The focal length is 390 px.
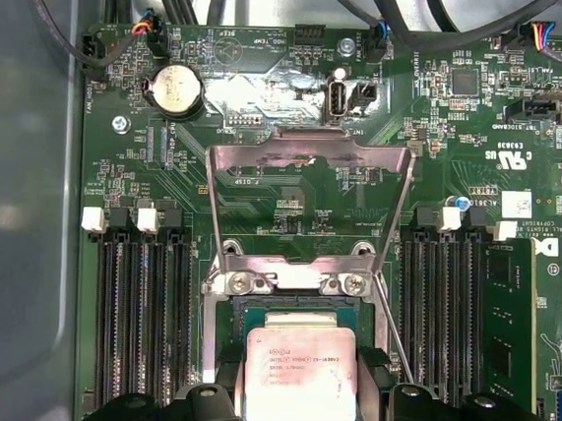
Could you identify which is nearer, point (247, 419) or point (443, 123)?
point (247, 419)

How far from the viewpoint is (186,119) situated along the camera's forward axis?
0.165 meters

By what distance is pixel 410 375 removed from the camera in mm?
161

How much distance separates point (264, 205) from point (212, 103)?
0.049 metres

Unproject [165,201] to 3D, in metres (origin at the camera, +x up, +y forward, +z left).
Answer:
(0.004, 0.164, 0.048)

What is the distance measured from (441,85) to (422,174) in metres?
0.040

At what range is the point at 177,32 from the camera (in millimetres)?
167

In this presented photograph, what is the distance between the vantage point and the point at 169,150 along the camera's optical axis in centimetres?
16.4

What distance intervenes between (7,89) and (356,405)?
0.538 feet

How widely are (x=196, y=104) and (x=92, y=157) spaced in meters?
0.050

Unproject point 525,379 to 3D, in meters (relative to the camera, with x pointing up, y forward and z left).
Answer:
(-0.059, 0.135, -0.085)

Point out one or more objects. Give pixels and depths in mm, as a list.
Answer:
- socket [287, 303]: 158 mm
- cpu [299, 378]: 148 mm

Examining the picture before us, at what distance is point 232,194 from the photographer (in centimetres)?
16.4

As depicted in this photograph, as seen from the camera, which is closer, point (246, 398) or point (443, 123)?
point (246, 398)

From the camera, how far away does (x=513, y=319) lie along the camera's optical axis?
0.141 m

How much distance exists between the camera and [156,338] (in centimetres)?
15.9

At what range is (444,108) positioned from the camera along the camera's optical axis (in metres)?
0.169
